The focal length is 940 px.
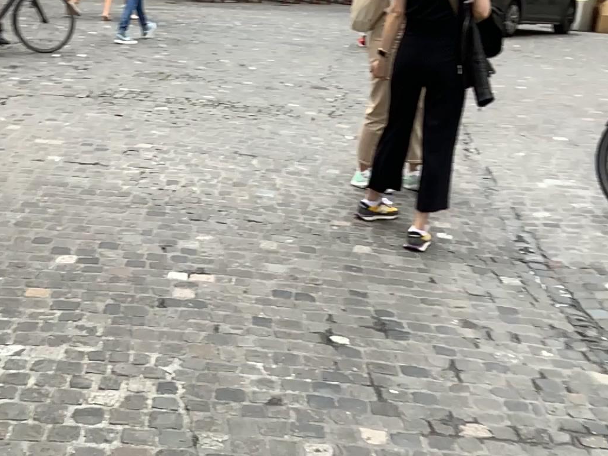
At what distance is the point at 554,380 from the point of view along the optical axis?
11.1 ft

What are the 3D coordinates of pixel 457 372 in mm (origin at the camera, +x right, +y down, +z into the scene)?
(528, 501, 3362)

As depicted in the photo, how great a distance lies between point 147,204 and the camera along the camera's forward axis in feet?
15.7

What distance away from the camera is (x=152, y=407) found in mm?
2838

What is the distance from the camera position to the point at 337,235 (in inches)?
183

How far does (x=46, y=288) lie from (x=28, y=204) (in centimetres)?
113

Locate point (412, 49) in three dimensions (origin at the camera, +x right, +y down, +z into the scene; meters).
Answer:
(0.51, -0.83, 4.47)

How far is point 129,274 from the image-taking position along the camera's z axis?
386cm

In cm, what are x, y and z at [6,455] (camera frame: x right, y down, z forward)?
(-81, 62, 249)

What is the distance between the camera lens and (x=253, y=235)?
4503 mm

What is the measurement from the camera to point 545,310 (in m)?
4.03

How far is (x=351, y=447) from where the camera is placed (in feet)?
9.11

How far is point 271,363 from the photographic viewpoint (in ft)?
10.6
